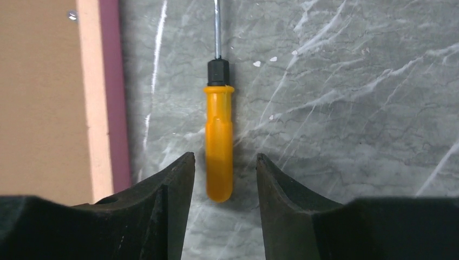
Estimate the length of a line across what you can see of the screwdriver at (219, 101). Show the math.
Actual size ≈ 1.4 cm
Opposite edges: (207, 101), (230, 101)
Size in the image = 230 - 207 = 23 px
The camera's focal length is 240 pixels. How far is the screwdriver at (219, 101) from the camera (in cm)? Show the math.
Depth = focal length × actual size / size in the image = 240 × 1.4 / 23 = 14.6 cm
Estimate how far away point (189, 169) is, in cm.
13.2
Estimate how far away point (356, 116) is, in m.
0.143
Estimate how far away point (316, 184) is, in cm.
14.9
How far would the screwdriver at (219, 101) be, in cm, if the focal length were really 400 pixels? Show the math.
Depth = focal length × actual size / size in the image = 400 × 1.4 / 23 = 24.3 cm
